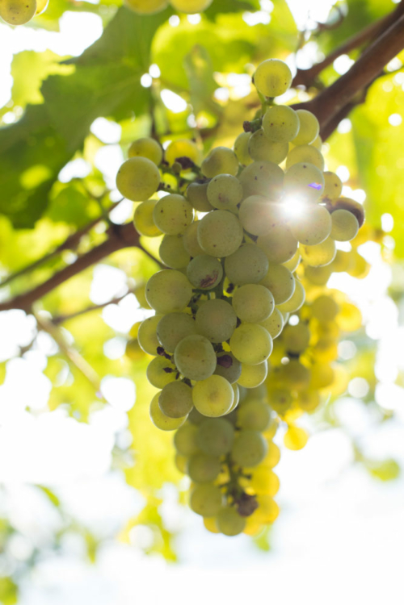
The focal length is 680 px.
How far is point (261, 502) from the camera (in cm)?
29.5
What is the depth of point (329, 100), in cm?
27.6
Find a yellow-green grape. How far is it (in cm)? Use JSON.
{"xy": [168, 291], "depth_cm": 22.7}
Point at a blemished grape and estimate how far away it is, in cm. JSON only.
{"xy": [195, 357], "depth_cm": 20.8}
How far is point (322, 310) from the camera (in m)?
0.315
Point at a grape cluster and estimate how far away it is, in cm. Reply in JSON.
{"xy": [242, 298], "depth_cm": 22.3}
